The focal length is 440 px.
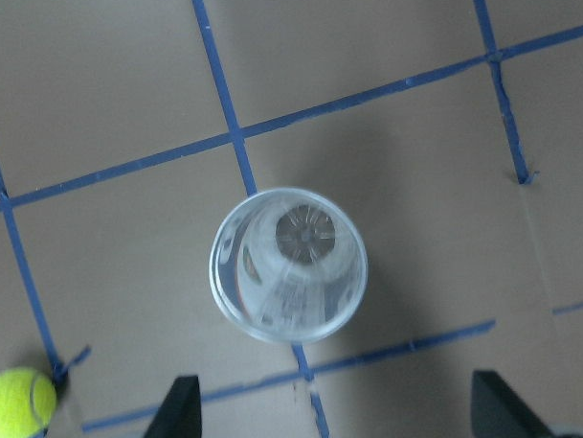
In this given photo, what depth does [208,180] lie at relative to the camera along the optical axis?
1.390 ft

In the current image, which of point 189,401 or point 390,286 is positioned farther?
point 390,286

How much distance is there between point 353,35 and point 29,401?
44.2 cm

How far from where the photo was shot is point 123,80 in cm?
42.5

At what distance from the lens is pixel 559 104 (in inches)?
15.57

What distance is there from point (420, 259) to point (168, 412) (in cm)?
33.0

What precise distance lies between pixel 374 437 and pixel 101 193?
354mm

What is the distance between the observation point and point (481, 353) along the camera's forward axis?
412mm

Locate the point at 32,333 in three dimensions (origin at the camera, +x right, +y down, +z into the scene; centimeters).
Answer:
(-25.9, 11.4, 44.5)

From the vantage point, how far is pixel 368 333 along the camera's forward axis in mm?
419

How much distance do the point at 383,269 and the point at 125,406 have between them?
28.9 cm

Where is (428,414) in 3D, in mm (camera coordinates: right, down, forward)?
(131, 187, 419)

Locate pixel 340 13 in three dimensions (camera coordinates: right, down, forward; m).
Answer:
(0.045, -0.188, 0.406)

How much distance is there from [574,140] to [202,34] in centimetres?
35.5

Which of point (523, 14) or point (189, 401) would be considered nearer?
point (189, 401)

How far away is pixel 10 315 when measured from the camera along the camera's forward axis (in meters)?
0.446

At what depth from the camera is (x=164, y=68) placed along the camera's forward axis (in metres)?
0.421

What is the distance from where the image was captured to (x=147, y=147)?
42.6cm

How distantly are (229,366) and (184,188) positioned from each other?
0.178 meters

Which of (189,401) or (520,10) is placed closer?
(189,401)

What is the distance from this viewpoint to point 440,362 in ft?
1.364
